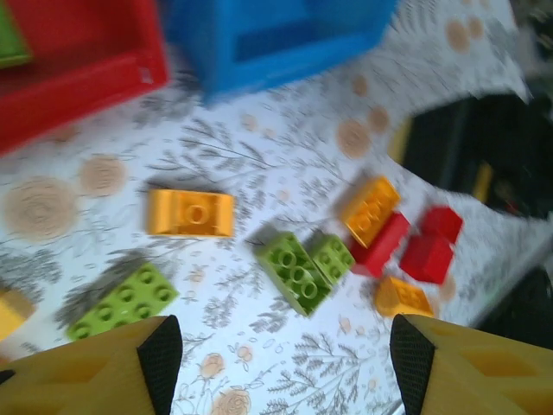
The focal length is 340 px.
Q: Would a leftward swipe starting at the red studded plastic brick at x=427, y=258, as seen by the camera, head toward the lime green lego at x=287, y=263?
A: yes
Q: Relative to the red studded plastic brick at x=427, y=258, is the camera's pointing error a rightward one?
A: no
